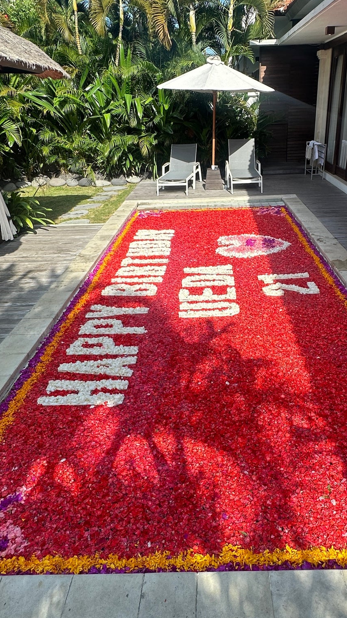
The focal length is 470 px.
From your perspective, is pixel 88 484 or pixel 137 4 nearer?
pixel 88 484

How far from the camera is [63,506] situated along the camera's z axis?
2797 millimetres

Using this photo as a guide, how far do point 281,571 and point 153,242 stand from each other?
579cm

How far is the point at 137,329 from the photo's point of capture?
15.7 ft

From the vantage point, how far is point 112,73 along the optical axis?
11899 millimetres

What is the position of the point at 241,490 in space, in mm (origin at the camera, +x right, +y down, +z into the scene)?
(411, 1067, 2780)

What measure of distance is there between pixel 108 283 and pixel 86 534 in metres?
3.79

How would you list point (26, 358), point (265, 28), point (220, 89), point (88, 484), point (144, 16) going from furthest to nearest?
point (144, 16), point (265, 28), point (220, 89), point (26, 358), point (88, 484)

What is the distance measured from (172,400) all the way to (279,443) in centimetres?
91

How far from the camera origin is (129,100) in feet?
37.9

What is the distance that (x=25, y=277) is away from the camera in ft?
20.8

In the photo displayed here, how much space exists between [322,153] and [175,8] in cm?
607

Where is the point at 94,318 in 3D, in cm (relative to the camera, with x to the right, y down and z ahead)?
(-83, 10, 510)

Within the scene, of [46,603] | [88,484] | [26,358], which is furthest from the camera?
[26,358]

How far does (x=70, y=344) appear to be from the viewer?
4605 millimetres

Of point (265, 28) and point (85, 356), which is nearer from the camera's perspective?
point (85, 356)

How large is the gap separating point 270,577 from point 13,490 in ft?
5.23

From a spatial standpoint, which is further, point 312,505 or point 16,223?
point 16,223

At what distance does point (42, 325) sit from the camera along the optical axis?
4886 mm

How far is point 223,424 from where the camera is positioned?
10.9 ft

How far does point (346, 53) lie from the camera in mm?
9974

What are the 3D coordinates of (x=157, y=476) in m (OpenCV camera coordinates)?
(-0.09, 1.03, 2.94)

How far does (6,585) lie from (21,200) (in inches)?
310
